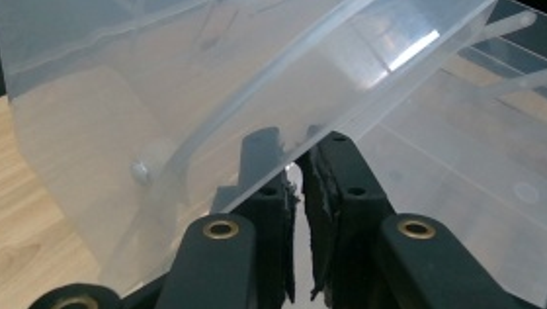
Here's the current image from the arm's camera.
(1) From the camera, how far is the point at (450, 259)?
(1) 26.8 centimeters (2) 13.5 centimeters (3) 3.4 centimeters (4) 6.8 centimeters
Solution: (4)
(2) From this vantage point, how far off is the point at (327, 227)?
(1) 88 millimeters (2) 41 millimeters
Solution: (1)
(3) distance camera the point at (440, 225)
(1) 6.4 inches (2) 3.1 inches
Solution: (2)
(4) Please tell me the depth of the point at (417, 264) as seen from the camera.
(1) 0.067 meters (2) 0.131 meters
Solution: (1)
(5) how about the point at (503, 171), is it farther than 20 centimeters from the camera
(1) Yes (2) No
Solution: (1)
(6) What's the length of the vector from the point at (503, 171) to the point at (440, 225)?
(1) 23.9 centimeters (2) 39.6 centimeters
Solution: (2)
